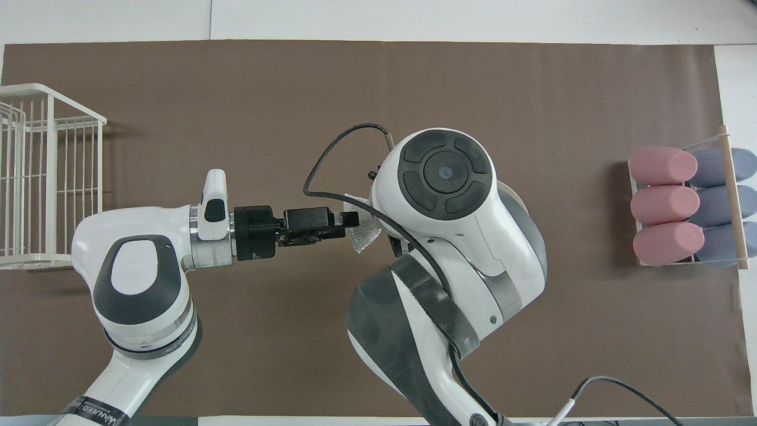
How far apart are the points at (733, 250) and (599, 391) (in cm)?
35.9
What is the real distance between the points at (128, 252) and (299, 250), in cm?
41.6
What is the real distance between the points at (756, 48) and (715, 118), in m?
0.189
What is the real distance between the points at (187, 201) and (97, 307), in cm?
46.0
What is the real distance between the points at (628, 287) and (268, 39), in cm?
93.3
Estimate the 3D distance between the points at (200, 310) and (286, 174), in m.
0.331
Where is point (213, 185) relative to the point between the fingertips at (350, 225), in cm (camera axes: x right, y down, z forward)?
-16.0, -5.2, -11.3
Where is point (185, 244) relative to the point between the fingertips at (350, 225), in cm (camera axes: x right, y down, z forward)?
-19.6, 2.1, -10.8
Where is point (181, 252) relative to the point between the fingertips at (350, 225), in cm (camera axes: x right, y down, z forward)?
-20.0, 3.0, -10.9
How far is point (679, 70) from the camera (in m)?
0.885
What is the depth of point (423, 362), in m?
0.307
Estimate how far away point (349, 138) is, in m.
0.878
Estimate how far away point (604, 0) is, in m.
0.916
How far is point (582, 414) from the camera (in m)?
0.808
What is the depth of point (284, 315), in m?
0.838
